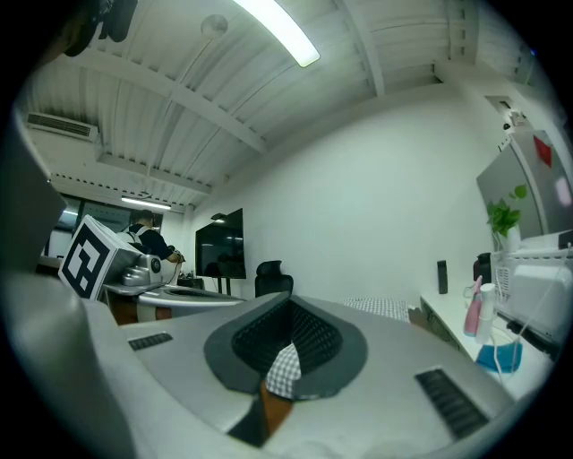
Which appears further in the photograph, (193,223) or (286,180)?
(193,223)

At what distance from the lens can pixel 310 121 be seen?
1459mm

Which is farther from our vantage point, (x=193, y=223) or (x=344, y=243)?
(x=193, y=223)

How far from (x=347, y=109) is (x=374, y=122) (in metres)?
0.39

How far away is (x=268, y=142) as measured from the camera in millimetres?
1833

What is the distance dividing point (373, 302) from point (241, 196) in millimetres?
2074

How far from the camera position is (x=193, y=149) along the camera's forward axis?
5.562 feet

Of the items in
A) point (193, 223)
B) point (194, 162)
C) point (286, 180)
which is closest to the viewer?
point (286, 180)

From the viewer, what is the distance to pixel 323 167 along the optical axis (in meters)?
1.27

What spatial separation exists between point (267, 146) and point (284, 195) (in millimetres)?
954

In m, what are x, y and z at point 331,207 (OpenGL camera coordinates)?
(0.394, 0.185, -1.171)

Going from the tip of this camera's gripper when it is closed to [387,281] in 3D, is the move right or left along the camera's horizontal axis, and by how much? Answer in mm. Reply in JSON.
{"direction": "right", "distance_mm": 735}

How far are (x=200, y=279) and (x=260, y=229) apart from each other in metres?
2.12

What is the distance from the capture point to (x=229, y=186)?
2333 millimetres

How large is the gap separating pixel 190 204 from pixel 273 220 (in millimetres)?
3414

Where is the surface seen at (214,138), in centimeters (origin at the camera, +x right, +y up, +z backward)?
(-106.1, 129.7, -160.2)

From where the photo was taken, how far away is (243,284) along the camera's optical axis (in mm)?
1704

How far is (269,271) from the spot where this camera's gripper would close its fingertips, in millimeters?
1234

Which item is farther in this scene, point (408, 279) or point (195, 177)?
point (195, 177)

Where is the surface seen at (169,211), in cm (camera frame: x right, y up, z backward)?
(-346.4, 49.9, -320.3)

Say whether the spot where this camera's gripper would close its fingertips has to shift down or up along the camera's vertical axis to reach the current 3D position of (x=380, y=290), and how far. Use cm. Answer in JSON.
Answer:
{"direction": "down", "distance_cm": 41.3}

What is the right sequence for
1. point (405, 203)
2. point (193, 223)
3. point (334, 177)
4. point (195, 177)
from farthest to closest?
point (193, 223) > point (195, 177) > point (334, 177) > point (405, 203)

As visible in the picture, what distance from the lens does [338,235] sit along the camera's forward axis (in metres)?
1.10

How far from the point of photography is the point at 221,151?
1864 millimetres

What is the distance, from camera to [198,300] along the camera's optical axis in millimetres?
96

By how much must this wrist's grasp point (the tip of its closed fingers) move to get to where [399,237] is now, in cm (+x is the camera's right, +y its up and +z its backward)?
(82.3, -1.3, -71.1)

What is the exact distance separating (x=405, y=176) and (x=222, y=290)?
101.77 inches
